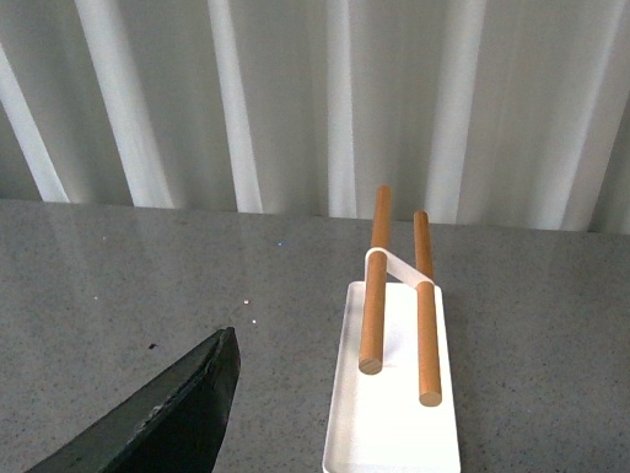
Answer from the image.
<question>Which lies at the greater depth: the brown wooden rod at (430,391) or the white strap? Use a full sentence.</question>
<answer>Of the brown wooden rod at (430,391) and the white strap, the one farther from the camera is the white strap.</answer>
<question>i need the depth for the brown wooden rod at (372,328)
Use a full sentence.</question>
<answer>Measured from the camera, the brown wooden rod at (372,328) is 12.2 in away.</answer>
